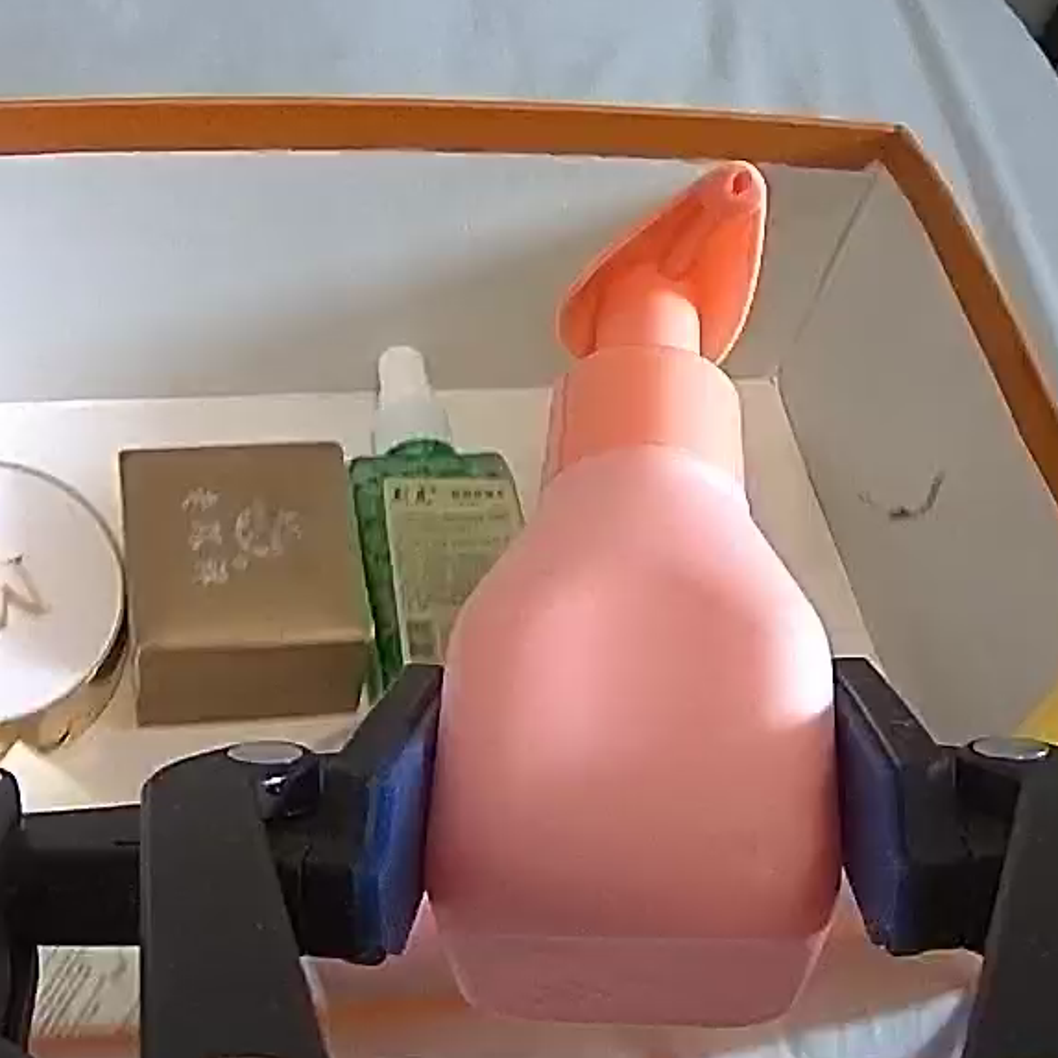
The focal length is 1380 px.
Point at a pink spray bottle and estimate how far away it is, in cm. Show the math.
Position in the image: (645, 685)
Edges: (471, 595), (805, 595)
Size in pixels = 805 - 471 = 334 px
True size: about 3.2 cm
Depth = focal length * true size / size in pixels = 1380 * 3.2 / 334 = 13.2 cm
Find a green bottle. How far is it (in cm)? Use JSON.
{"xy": [432, 538], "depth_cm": 34.3}
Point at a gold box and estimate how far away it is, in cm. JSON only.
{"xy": [242, 578], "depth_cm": 30.7}
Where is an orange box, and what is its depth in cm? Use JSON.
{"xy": [349, 126], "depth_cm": 32.3}
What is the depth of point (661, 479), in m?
0.14
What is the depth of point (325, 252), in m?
0.35
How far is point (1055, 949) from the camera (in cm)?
7.4
